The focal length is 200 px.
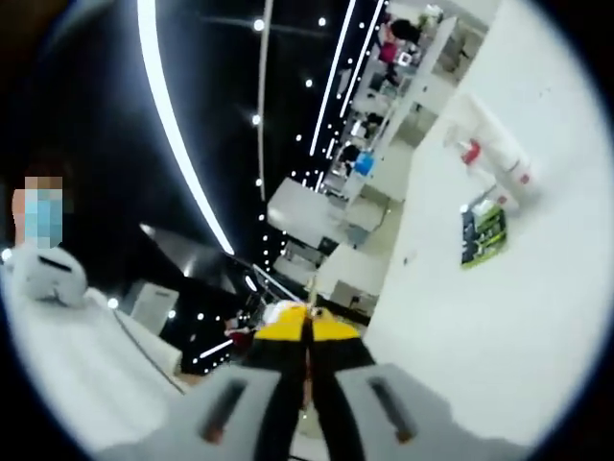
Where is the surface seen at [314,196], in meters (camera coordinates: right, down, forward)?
(0.159, -0.778, 4.948)

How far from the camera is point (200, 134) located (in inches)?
85.53

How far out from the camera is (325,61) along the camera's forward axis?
3.407 m

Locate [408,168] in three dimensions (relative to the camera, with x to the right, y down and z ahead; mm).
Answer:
(1402, -827, 2475)

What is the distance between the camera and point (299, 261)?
531.8 cm

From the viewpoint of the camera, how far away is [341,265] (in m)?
2.137

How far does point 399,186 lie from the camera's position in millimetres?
2763

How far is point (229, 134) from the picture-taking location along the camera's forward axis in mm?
2672

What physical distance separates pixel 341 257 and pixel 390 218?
5.293 ft

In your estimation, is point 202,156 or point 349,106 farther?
point 349,106

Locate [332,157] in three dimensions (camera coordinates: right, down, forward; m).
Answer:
(0.631, -1.814, 4.911)

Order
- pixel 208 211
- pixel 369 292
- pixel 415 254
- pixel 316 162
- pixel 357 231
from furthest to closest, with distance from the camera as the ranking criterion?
pixel 316 162 > pixel 357 231 > pixel 208 211 > pixel 369 292 > pixel 415 254

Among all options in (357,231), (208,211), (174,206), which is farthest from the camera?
(357,231)

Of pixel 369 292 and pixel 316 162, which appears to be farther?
pixel 316 162

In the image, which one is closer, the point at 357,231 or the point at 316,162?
the point at 357,231

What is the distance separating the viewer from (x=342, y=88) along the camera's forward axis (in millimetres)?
4595

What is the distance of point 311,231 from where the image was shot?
485.7 centimetres

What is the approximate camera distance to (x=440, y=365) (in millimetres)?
206

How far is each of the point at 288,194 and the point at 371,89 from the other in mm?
3680

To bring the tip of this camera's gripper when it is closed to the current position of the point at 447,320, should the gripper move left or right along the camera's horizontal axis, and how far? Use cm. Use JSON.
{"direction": "right", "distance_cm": 23.0}

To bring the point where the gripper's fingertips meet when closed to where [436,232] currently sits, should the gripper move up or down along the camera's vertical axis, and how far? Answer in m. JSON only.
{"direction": "up", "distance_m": 0.042}

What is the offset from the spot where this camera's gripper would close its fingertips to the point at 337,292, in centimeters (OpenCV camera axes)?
(30.8, 64.5, 196.0)

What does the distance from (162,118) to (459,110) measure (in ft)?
6.259

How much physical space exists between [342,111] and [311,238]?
3535 millimetres

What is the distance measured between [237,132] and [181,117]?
111.7 cm

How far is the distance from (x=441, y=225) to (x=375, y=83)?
549.3 cm

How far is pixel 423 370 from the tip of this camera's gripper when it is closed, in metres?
0.284
